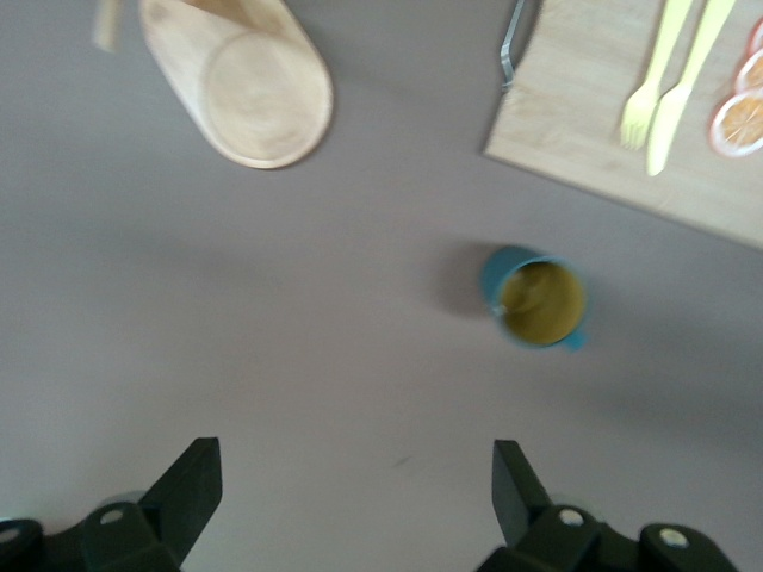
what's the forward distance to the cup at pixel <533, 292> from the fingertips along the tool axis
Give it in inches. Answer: 12.9 inches in the pointing direction.
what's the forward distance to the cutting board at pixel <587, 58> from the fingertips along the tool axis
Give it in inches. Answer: 11.3 inches in the pointing direction.
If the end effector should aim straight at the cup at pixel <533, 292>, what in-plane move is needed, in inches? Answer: Just 6.6 inches right and 1.3 inches up.
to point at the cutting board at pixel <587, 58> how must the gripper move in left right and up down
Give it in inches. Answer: I'd say 7.8 inches right and 10.0 inches up.
